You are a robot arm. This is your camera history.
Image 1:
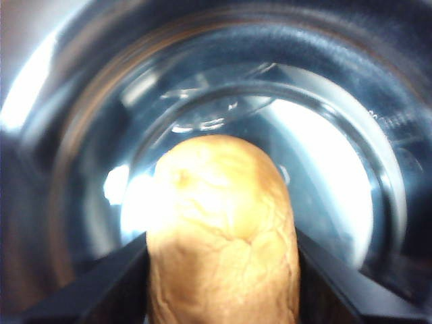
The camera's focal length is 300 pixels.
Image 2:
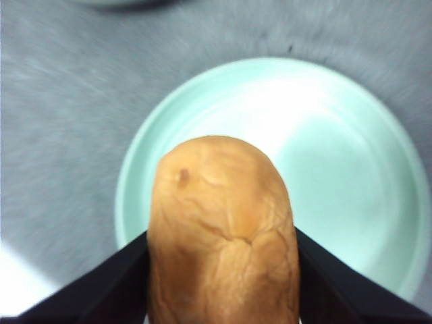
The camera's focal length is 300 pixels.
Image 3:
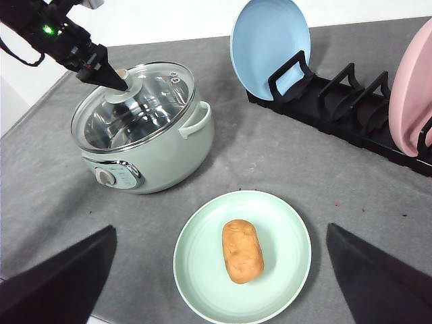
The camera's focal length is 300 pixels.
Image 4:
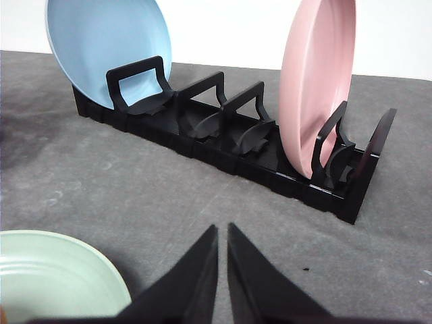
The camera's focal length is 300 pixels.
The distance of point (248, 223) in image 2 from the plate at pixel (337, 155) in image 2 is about 14.8 cm.
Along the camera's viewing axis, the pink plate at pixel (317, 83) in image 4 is 35.0 cm out.
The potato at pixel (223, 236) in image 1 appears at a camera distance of 8.6 cm.
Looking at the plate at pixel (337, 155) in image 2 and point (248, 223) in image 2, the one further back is the plate at pixel (337, 155) in image 2.
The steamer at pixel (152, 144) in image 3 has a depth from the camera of 47.7 cm.
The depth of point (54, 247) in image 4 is 23.0 cm.
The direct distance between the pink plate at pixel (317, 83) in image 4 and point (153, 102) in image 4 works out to 23.8 cm.
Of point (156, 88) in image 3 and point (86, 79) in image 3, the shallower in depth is point (86, 79) in image 3.
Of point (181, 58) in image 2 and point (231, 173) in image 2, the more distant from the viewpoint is point (181, 58) in image 2.
